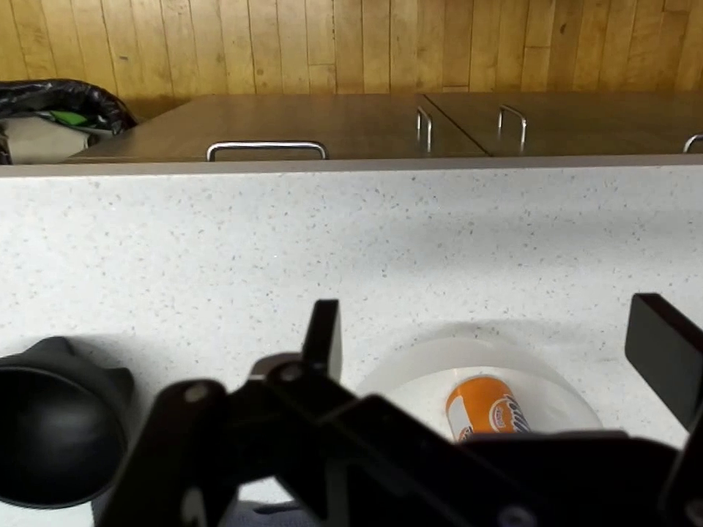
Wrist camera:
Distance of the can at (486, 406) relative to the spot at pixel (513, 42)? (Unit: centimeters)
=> The vector from the spot at pixel (513, 42) to the can at (486, 406) has a length of 98.3 cm.
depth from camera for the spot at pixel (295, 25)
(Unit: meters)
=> From the viewpoint of this photo, the spot at pixel (295, 25) is 1.127 m away.
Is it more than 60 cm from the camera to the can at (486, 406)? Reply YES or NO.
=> NO.
